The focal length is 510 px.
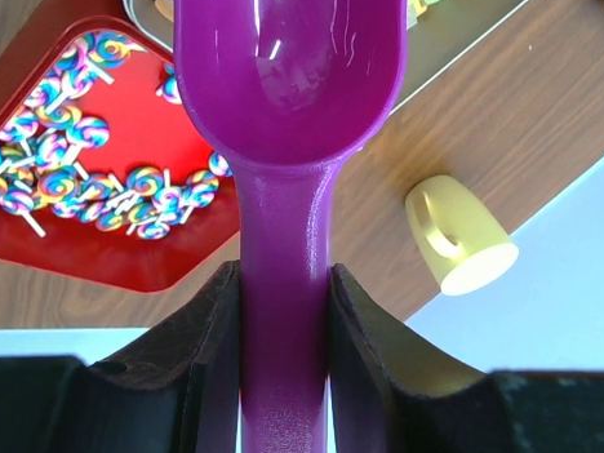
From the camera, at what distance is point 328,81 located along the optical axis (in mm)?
122

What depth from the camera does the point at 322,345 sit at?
12.5 centimetres

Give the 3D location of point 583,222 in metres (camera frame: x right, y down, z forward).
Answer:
(0.351, -0.005, 0.637)

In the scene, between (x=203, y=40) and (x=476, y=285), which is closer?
(x=203, y=40)

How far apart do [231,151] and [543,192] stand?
2.013 feet

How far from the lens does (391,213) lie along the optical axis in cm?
55.5

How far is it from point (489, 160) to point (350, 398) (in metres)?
0.506

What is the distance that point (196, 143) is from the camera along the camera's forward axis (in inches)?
14.88

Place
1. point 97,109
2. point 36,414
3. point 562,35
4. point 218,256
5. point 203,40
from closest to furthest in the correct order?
point 36,414, point 203,40, point 97,109, point 562,35, point 218,256

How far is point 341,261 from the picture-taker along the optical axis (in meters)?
0.599

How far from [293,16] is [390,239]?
495 mm

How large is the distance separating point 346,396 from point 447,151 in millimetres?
446

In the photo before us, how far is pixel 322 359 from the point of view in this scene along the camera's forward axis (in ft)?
0.411

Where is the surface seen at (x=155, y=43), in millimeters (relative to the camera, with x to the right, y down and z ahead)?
(-71, -89, 241)

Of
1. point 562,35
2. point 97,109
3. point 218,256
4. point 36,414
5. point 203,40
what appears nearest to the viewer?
point 36,414

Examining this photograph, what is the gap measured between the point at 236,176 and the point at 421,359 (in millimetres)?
60

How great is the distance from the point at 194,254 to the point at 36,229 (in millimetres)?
118

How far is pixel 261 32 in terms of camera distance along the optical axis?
0.122 m

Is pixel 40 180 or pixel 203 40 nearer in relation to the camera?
pixel 203 40

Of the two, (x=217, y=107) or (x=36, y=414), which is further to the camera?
(x=217, y=107)

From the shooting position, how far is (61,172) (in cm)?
34.3

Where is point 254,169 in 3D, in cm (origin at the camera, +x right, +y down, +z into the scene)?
(-1.1, -1.3, 11.5)

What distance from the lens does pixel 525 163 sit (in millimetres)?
568
